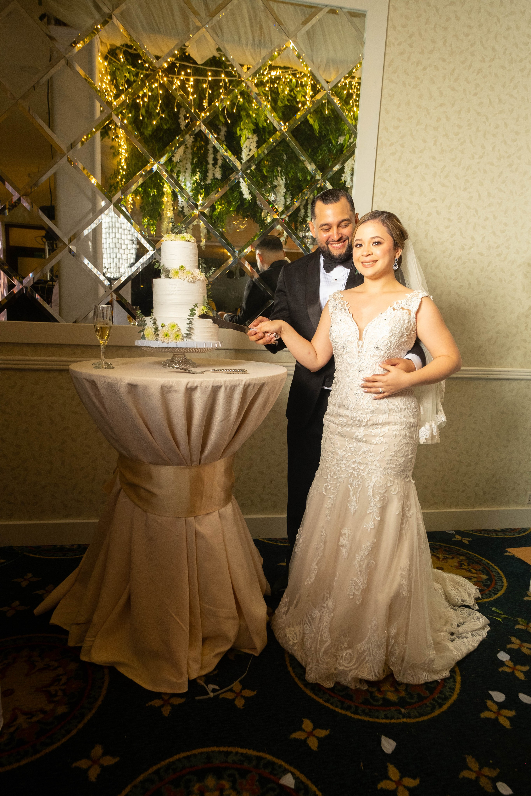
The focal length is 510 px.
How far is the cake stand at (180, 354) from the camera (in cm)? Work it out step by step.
Edges: (135, 344), (221, 346)
True size ≈ 34.2 cm
Size in pixels = √((221 − 135)² + (346 − 344)²) = 86 px
Depth = focal length × true size / size in pixels = 510 × 34.2 / 86 = 202.8 cm
